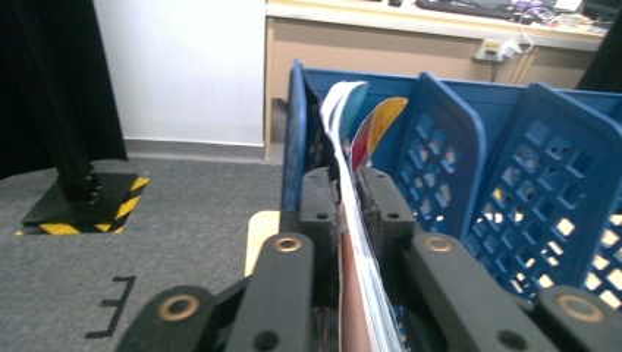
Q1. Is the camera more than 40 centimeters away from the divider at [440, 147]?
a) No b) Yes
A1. a) No

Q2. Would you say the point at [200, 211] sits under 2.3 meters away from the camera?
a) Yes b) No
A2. a) Yes

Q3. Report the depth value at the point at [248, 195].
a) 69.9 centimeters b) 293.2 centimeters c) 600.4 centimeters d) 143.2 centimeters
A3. d) 143.2 centimeters

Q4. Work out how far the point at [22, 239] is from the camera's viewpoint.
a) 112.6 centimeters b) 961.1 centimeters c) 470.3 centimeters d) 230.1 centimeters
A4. a) 112.6 centimeters

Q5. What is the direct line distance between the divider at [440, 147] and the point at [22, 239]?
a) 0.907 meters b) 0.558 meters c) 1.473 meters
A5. c) 1.473 meters

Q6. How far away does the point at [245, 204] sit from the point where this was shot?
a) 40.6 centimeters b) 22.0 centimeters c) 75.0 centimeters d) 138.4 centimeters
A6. d) 138.4 centimeters

